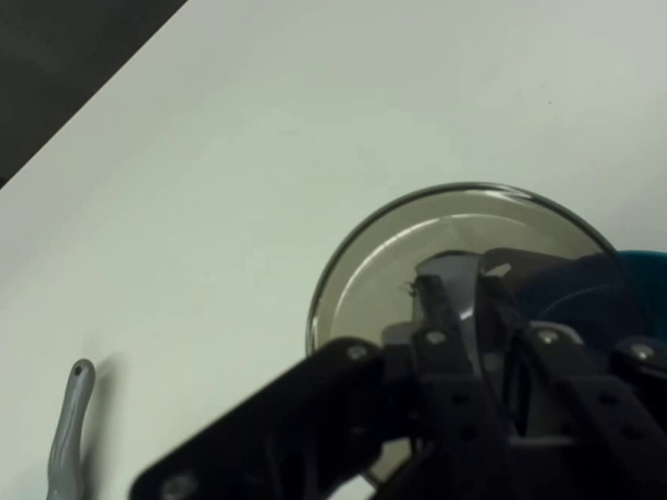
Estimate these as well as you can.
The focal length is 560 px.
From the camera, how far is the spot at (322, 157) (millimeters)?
342 millimeters.
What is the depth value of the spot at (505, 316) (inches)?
5.4 inches.
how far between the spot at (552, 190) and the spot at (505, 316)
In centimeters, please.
16.9 centimeters.
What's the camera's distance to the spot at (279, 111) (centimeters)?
36.0 centimeters.
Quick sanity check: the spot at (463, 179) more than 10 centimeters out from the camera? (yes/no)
Yes.
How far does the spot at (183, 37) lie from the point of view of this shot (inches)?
15.9 inches.
